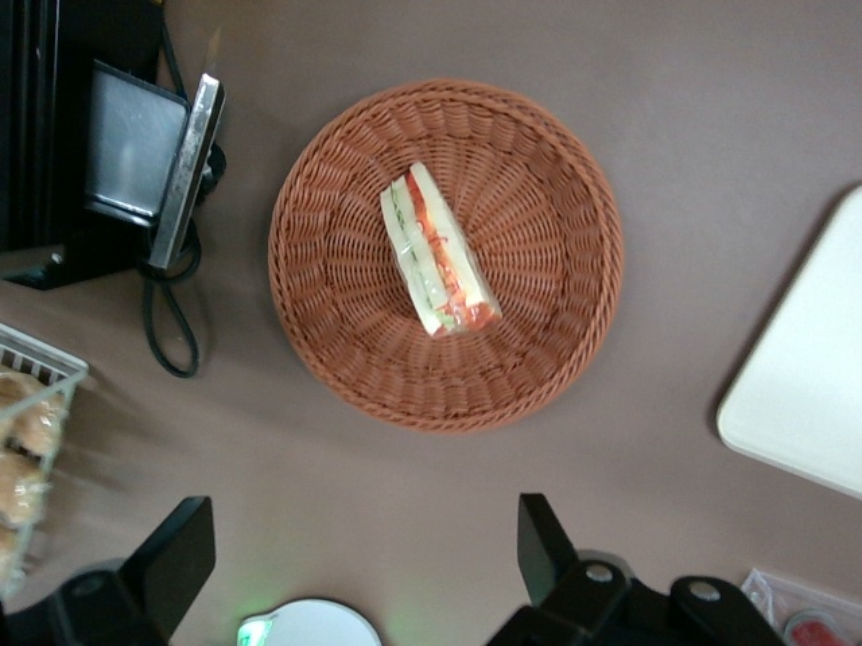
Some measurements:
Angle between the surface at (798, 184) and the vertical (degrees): 90 degrees
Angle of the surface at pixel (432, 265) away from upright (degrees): 45 degrees
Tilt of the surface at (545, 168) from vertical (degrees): 26 degrees
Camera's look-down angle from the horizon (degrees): 74 degrees
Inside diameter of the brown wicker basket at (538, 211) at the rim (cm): 27.3cm
